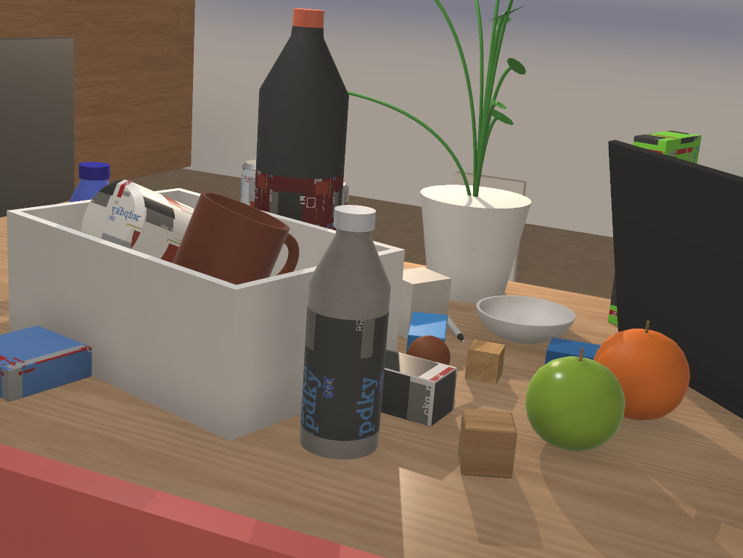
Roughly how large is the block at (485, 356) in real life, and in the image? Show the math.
True size ≈ 3.8 cm
Endpoints: (481, 382), (488, 341)
Size in the image = √((488 - 481)² + (382 - 341)²) = 42 px
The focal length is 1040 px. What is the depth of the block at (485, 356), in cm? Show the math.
Distance = focal length · true size / size in the image = 1040 · 3.8 / 42 = 94.1 cm
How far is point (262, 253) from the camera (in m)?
0.85
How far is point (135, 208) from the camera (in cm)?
91.2
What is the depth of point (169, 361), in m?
0.82
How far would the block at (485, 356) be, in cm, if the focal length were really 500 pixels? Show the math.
Distance = focal length · true size / size in the image = 500 · 3.8 / 42 = 45.2 cm
